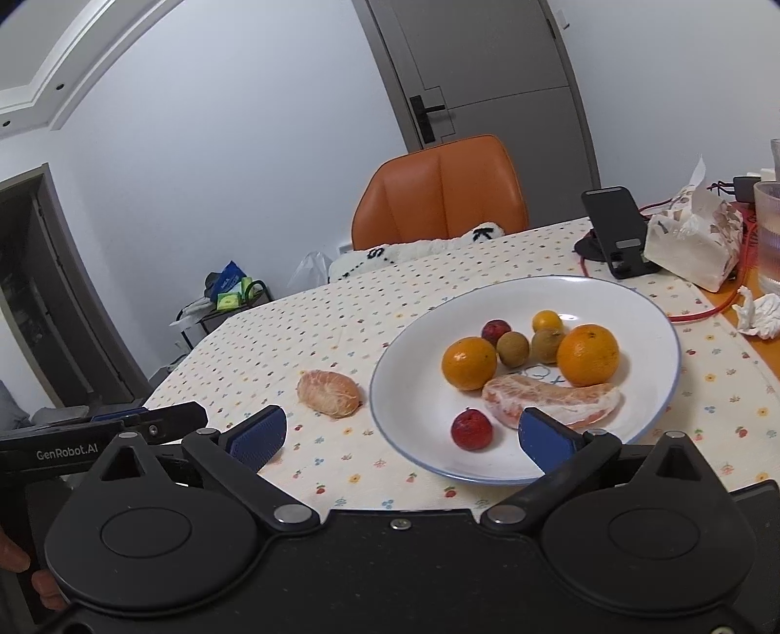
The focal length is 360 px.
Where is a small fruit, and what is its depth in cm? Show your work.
Pixel: (472, 430)
Opposite edges: (455, 443), (488, 420)
Apparent size = sqrt((488 - 455)^2 + (443 - 420)^2) = 40 px
Real size ≈ 2.3 cm
Distance = focal length * real size / apparent size = 360 * 2.3 / 40 = 20.7 cm
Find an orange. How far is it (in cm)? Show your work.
Pixel: (469, 362)
Opposite edges: (450, 382), (489, 343)
Apparent size = sqrt((489 - 450)^2 + (382 - 343)^2) = 55 px
Real size ≈ 3.8 cm
Distance = focal length * real size / apparent size = 360 * 3.8 / 55 = 24.9 cm
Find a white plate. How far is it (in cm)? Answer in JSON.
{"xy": [415, 406], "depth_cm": 24.5}
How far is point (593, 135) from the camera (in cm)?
137.2
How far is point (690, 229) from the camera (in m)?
0.241
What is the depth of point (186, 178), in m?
1.723
